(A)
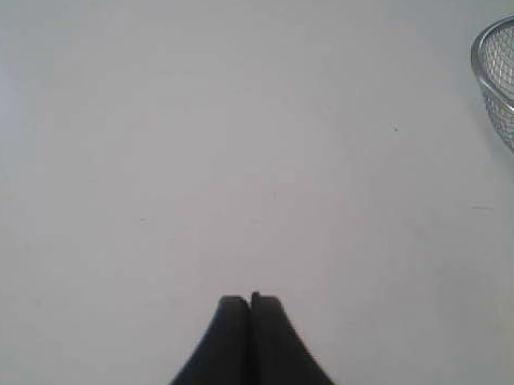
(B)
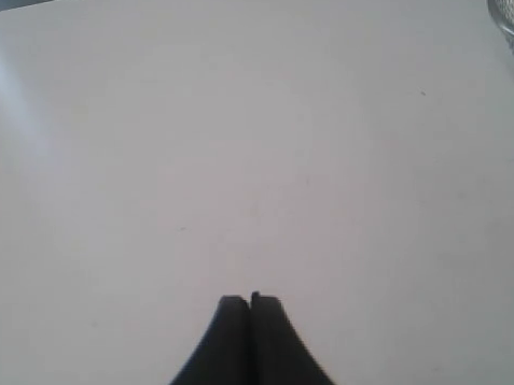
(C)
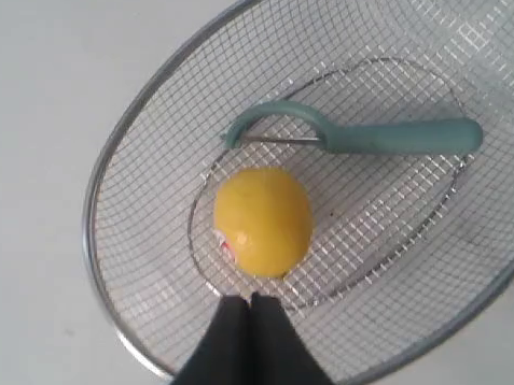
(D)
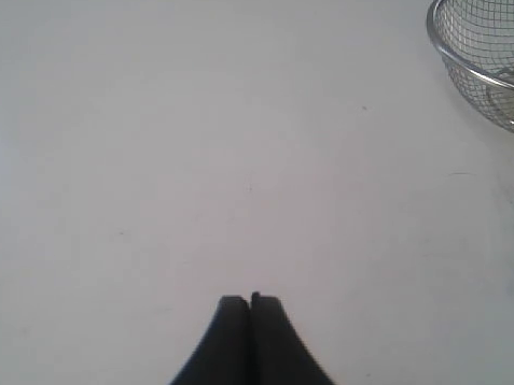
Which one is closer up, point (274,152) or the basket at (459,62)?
The basket at (459,62).

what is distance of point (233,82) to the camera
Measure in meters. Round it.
0.46 m.

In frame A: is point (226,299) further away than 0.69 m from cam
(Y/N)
N.

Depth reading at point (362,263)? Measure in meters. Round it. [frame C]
0.34 m.

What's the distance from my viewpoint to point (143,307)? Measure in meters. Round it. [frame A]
0.28 m.

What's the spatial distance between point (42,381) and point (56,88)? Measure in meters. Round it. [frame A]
0.28 m.

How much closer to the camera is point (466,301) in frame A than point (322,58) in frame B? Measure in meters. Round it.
0.17 m.

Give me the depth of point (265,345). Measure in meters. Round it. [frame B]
0.09 m.

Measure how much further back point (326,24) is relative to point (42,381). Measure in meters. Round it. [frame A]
0.31 m.

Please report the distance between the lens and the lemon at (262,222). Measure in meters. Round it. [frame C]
0.29 m.

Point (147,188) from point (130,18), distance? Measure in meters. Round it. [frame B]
0.33 m.

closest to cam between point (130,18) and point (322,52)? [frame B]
Point (322,52).

